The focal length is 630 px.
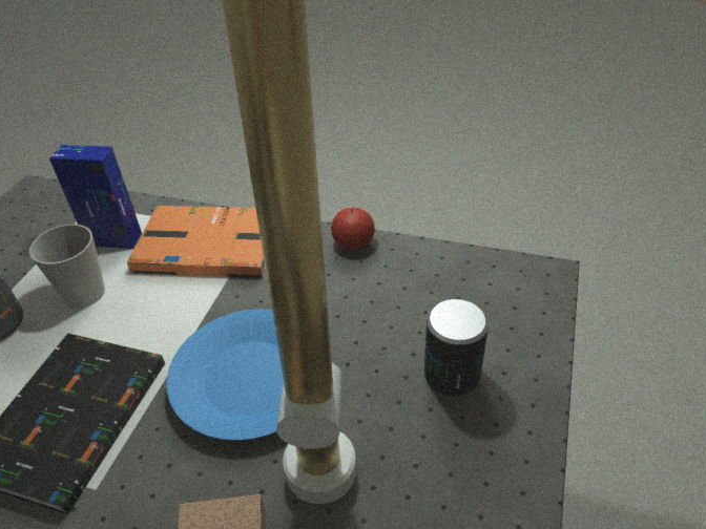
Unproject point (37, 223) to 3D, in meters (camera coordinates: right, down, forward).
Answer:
(-0.574, -0.076, 1.135)

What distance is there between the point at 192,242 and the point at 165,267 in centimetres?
6.2

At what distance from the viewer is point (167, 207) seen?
43.82 inches

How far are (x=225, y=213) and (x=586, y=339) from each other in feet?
3.661

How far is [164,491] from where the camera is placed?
740 mm

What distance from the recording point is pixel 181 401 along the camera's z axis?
2.665ft

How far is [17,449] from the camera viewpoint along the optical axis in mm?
766

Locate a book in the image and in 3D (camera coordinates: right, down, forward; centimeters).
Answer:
[200,242], at (-25.2, -3.6, 103.6)

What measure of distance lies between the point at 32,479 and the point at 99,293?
317 millimetres

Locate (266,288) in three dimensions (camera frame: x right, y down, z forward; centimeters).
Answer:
(-13.5, 3.7, 98.5)

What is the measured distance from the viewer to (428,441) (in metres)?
0.776

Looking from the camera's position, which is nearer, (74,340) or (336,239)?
(74,340)

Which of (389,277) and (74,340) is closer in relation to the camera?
(74,340)

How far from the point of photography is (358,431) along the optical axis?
78.9 cm

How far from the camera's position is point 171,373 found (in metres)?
0.842

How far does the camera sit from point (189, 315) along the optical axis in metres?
0.948

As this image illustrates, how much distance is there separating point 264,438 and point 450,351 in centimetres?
25.5

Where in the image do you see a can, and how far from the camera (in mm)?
(455, 346), 753 mm
